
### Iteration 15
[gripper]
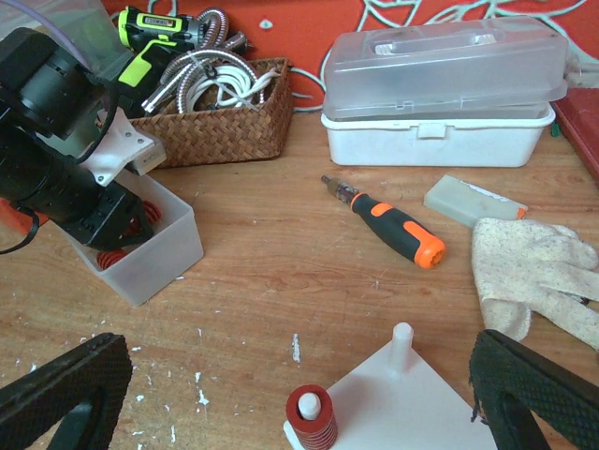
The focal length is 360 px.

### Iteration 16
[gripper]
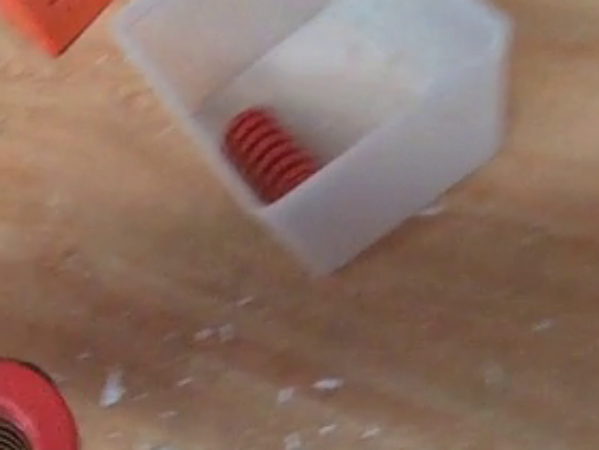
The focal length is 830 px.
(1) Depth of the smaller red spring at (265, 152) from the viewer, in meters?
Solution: 0.371
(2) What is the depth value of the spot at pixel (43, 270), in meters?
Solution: 0.417
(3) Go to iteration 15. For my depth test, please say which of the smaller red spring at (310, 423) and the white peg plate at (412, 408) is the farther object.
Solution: white peg plate
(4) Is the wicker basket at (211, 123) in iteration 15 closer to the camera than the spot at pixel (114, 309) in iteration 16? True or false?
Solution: False
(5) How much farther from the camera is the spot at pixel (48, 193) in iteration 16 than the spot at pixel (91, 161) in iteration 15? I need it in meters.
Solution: 0.096
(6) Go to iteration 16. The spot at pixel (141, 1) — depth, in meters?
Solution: 0.382
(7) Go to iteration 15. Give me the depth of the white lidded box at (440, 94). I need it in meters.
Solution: 0.409
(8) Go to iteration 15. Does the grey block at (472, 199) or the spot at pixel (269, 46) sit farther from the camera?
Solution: spot at pixel (269, 46)
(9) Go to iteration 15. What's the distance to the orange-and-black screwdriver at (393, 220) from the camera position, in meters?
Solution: 0.376
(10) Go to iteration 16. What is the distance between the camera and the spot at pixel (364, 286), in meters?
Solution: 0.358
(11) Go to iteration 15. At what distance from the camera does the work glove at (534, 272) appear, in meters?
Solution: 0.328
